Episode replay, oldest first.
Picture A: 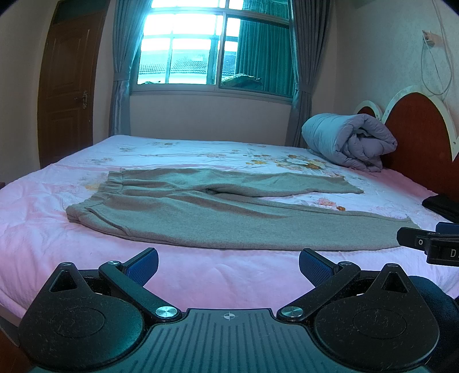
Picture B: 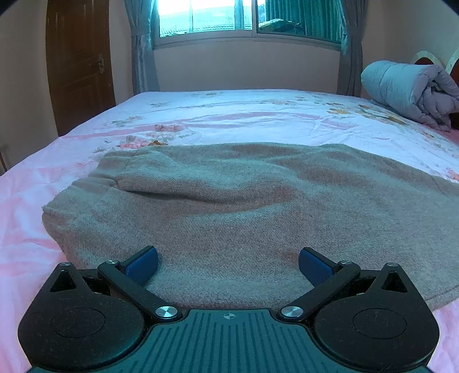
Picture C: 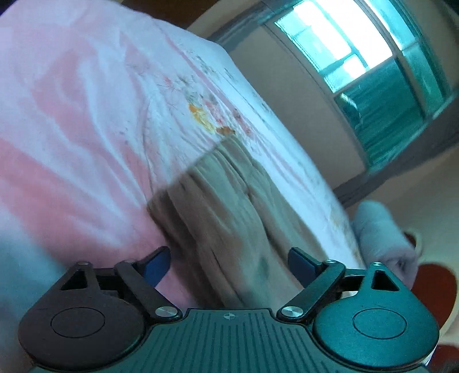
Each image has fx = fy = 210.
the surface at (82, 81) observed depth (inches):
5.2
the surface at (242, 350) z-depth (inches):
1.8
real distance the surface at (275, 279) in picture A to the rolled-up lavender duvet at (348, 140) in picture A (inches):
41.7
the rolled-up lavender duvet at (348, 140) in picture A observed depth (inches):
40.6
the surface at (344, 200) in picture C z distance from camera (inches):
68.5
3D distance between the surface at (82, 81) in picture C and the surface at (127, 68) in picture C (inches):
3.5
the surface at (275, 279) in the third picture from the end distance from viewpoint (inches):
10.8
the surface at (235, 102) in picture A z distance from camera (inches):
71.9
